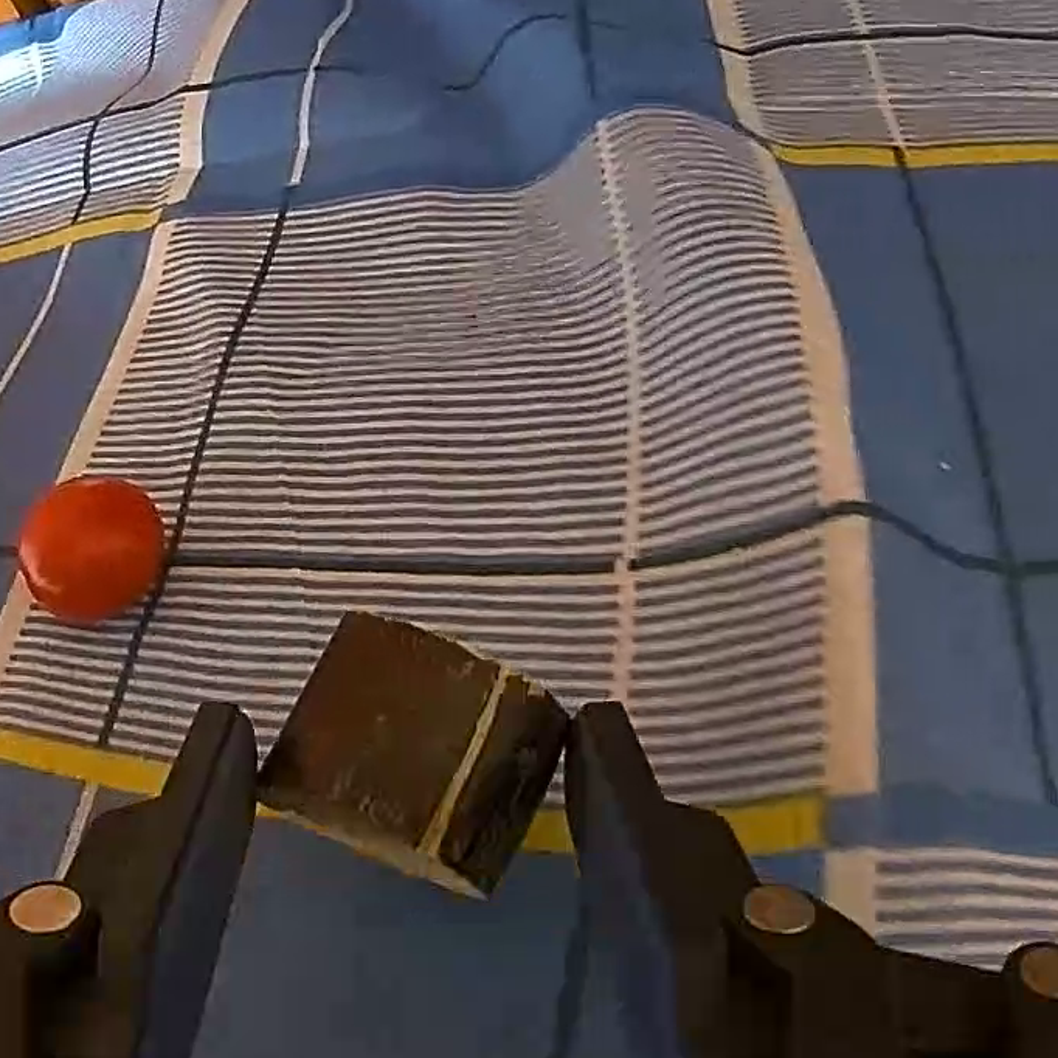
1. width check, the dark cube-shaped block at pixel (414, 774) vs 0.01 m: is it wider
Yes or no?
yes
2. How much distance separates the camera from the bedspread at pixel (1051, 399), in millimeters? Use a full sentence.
Relative to the camera, the bedspread at pixel (1051, 399) sits at a depth of 151 mm.
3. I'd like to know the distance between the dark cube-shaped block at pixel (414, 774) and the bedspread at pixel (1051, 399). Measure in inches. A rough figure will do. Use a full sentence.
In the real scene, the dark cube-shaped block at pixel (414, 774) and the bedspread at pixel (1051, 399) are separated by 5 in, point to point.
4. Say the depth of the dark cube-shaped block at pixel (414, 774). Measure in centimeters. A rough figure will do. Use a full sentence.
Relative to the camera, the dark cube-shaped block at pixel (414, 774) sits at a depth of 11 cm.
